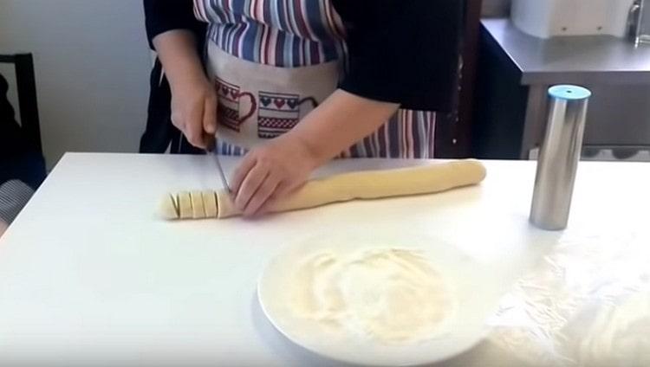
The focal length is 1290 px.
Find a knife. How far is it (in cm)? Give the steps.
Position in the image: (218, 165)
Edges: (210, 144), (230, 192)
Size in pixels = √((230 - 210)² + (192 - 144)²) = 52 px
Actual size ≈ 8.0 cm
Distance from the camera = focal length × actual size / size in pixels = 1290 × 8.0 / 52 = 198.5 cm
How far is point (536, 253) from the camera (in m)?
1.704
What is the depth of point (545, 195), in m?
1.751
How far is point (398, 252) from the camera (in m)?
1.654
